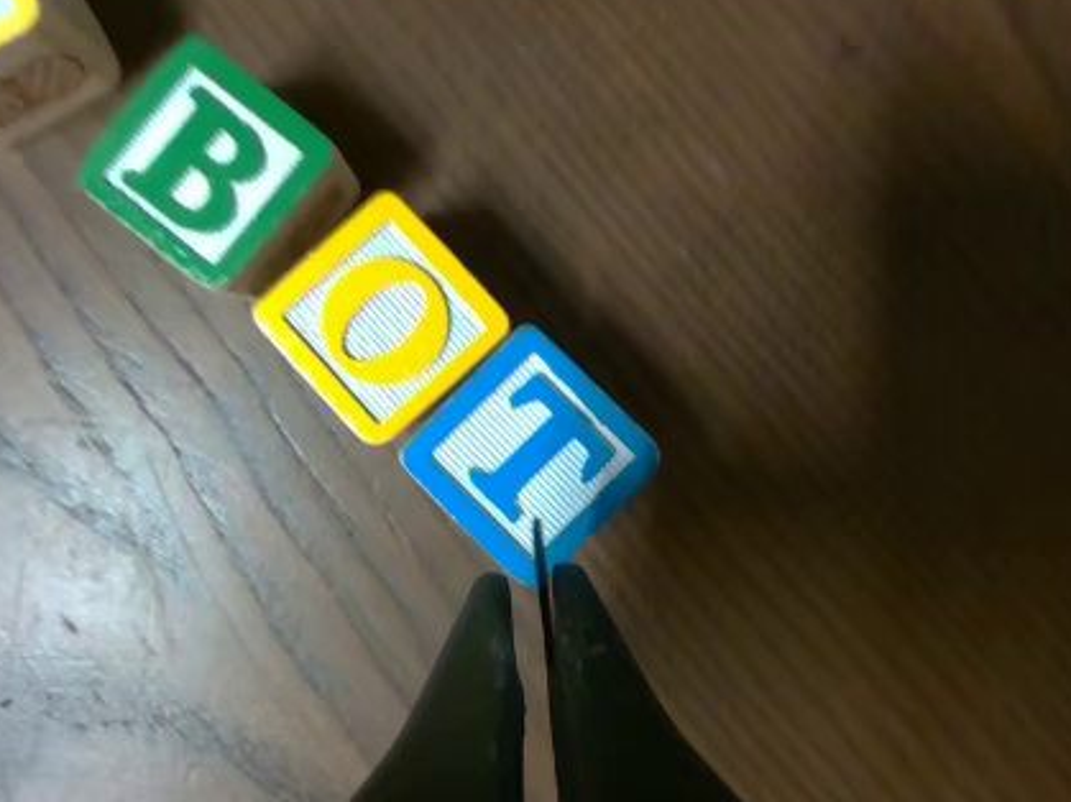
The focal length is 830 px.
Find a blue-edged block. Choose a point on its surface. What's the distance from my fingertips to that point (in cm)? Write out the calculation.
Where the fingertips would meet: at (503, 642), depth ≈ 9.5 cm
Blue-edged block: at (527, 453), depth ≈ 11.4 cm
Forward = object depth - fingertip depth = 11.4 - 9.5 = 1.9 cm
Right of the fingertips ≈ 0.3 cm
Down from the fingertips ≈ -1.9 cm
Total distance = √(forward² + right² + down²) = √(1.9² + 0.3² + (-1.9)²) = 2.7 cm
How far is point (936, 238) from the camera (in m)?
0.161
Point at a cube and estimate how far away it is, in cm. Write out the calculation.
Location: (221, 177)
Edges: (159, 250), (282, 103)
Span in the image = √((282 - 159)² + (250 - 103)²) = 192 px
Physical span ≈ 3.0 cm
Distance = focal length × physical span / span in the image = 830 × 3.0 / 192 = 13.0 cm
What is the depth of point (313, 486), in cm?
15.6
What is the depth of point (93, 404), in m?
0.156
